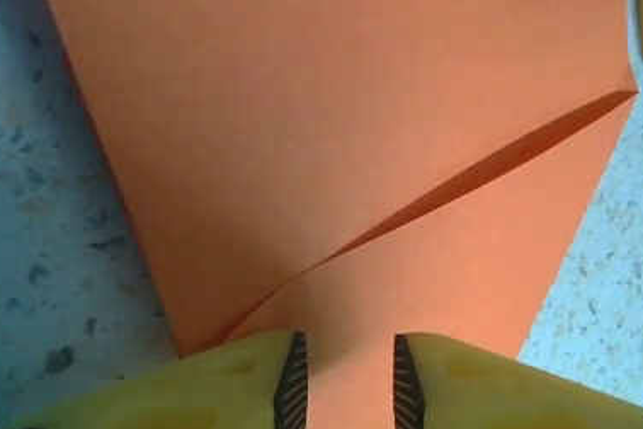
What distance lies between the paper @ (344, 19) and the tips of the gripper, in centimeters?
About 5cm from the paper @ (344, 19).
